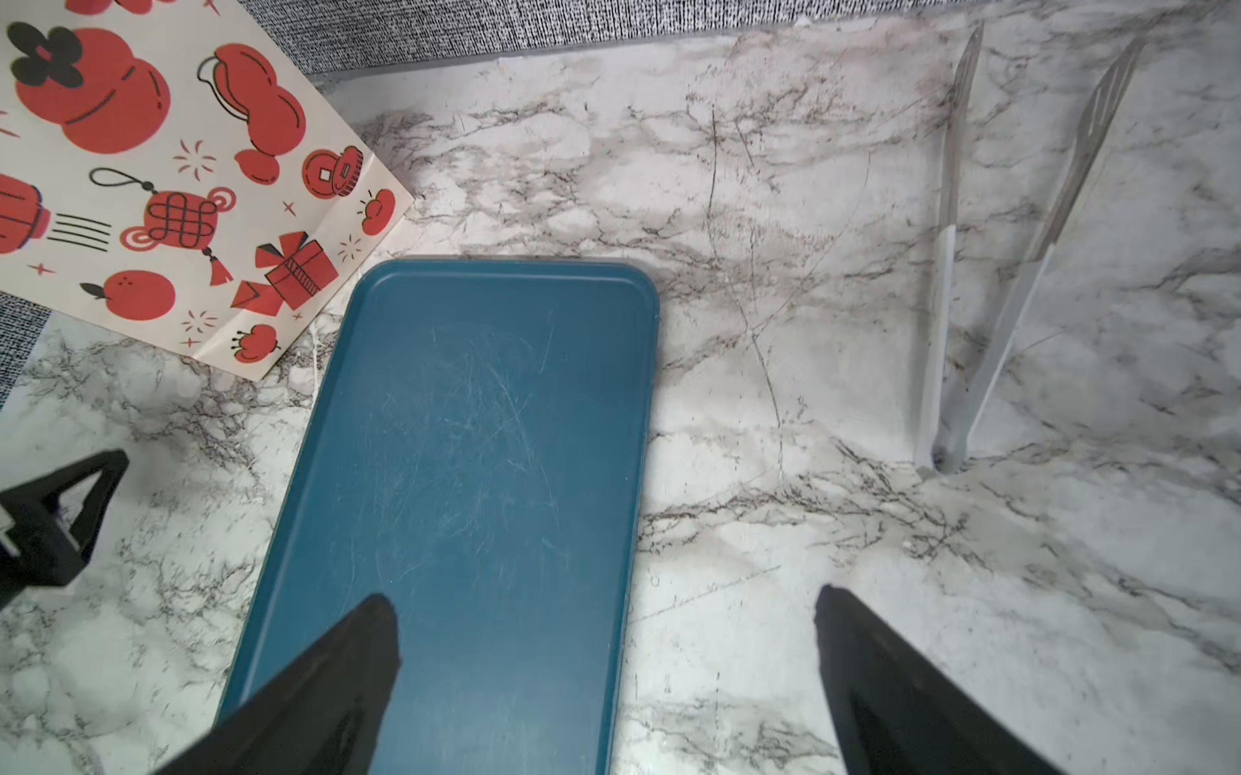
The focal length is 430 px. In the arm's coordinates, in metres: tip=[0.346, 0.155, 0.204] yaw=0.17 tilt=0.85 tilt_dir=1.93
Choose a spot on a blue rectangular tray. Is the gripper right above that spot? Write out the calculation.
Blue rectangular tray: pixel (470, 436)
Spot straight below the gripper: (671, 580)
Offset right in the image ≈ -0.142 m
Offset up in the image ≈ 0.090 m
Image right, in the arm's axes = (cos(yaw), sin(yaw)) = (cos(0.17), sin(0.17)) = (0.986, 0.169)
Image up, in the arm's axes = (-sin(yaw), cos(yaw)) = (-0.169, 0.986)
Move = offset right * image right + offset up * image up = -0.142 * (0.986, 0.169) + 0.090 * (-0.169, 0.986) = (-0.155, 0.065) m
New position = tip + move = (0.346, 0.155) + (-0.155, 0.065) = (0.191, 0.220) m
Length of the move = sqrt((-0.155)^2 + 0.065^2) = 0.168 m
Lined up (within 0.02 m)? 0.168 >= 0.02, so no
